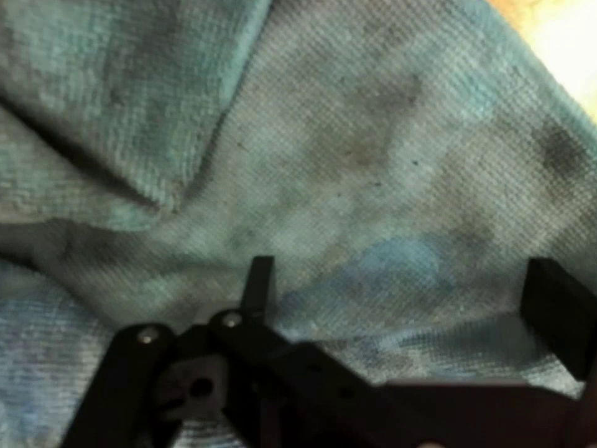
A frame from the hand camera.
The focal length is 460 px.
Please tell me the depth of the rumpled towel located at column 354, row 162 as seen from the camera.
(a) 14.4cm (b) 2.9cm (c) 8.4cm (d) 4.9cm
Answer: (a) 14.4cm
Pixel column 480, row 245 is less than 20cm from camera, true?
(a) Yes (b) No
Answer: (a) Yes
Find the distance between pixel column 341, row 308 and the camera.
(a) 15.5cm (b) 7.3cm
Answer: (a) 15.5cm
At what distance from the camera does pixel column 140, row 118 appear?
(a) 14.0cm (b) 30.0cm
Answer: (a) 14.0cm
